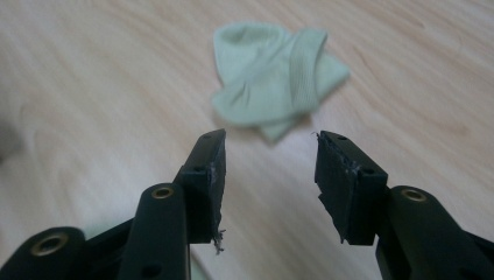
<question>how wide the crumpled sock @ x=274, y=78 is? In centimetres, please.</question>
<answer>9.0 centimetres.</answer>
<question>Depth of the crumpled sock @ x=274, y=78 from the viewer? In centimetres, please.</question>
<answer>18.1 centimetres.</answer>
